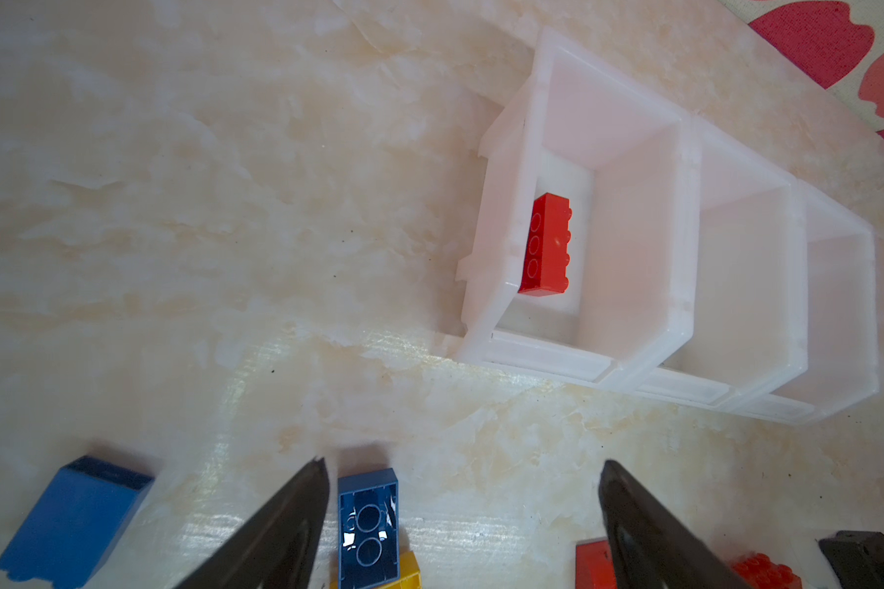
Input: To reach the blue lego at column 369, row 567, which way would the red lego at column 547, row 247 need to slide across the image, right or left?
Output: left
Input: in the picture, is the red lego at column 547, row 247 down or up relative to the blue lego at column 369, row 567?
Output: up
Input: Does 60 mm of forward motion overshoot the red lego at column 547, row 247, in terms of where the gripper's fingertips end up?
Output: no
